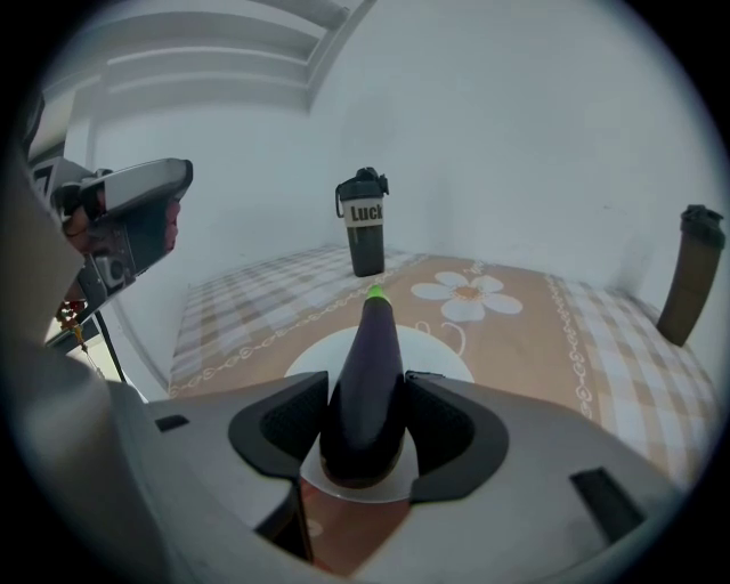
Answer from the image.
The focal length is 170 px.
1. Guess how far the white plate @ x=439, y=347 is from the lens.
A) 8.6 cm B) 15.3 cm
B
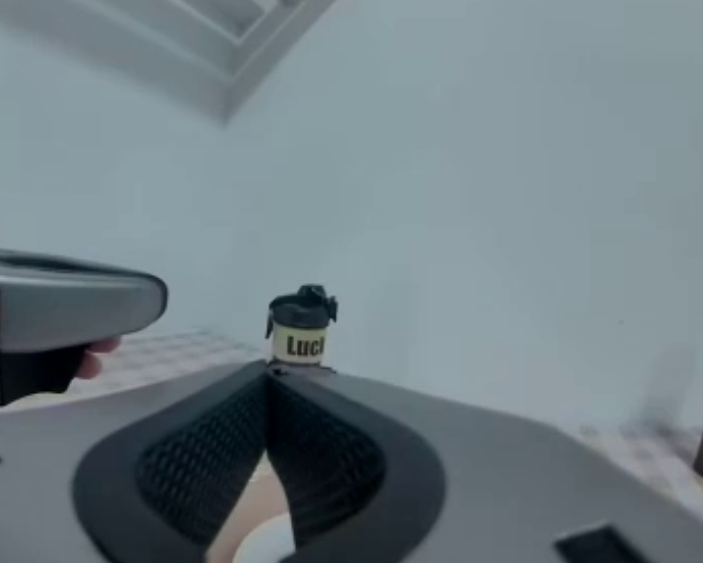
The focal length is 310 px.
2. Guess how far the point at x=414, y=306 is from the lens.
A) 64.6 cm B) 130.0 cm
A
